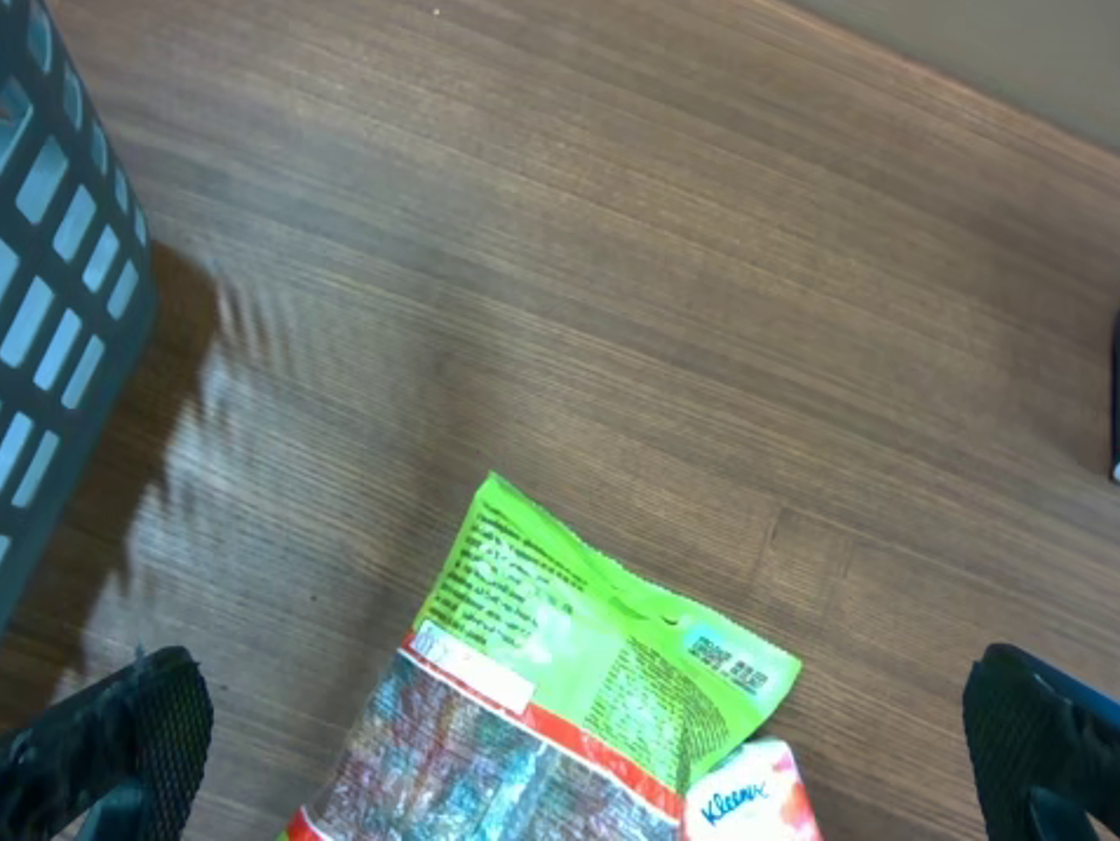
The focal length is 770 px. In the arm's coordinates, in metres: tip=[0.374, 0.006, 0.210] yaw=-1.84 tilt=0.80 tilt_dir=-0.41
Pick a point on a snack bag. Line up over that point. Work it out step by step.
Snack bag: at (571, 691)
Where the gripper would land: (509, 685)
Gap right in the picture: about 0.022 m
Gap up in the picture: about -0.002 m
Picture right, in the arm's axes = (cos(yaw), sin(yaw)) = (cos(-1.84), sin(-1.84)) = (-0.266, -0.964)
Picture up, in the arm's axes = (-sin(yaw), cos(yaw)) = (0.964, -0.266)
Move = gap right * picture right + gap up * picture up = 0.022 * (-0.266, -0.964) + (-0.002) * (0.964, -0.266) = (-0.008, -0.021) m
Goal = tip + move = (0.374, 0.006) + (-0.008, -0.021) = (0.366, -0.015) m
Distance to move = sqrt((-0.008)^2 + (-0.021)^2) = 0.022 m
Lined up to begin with (within 0.02 m)? 0.022 >= 0.02, so no
